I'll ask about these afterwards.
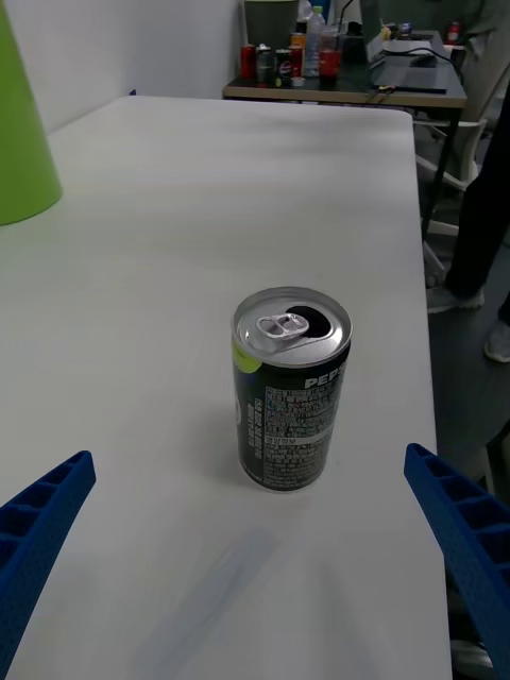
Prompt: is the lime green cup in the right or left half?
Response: left

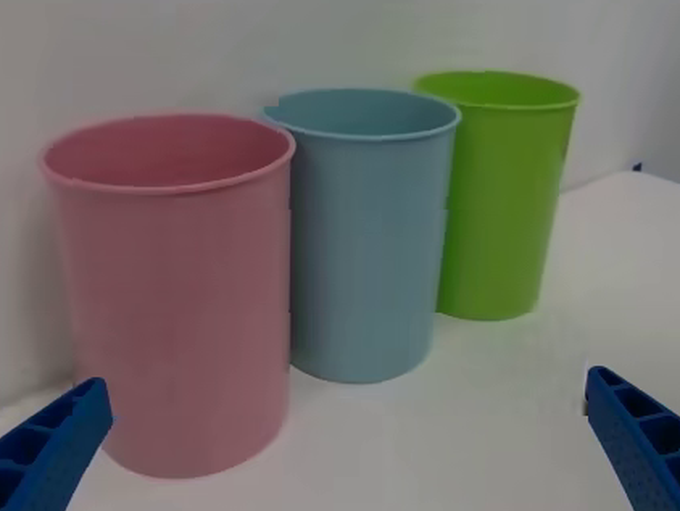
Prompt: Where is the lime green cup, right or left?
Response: right

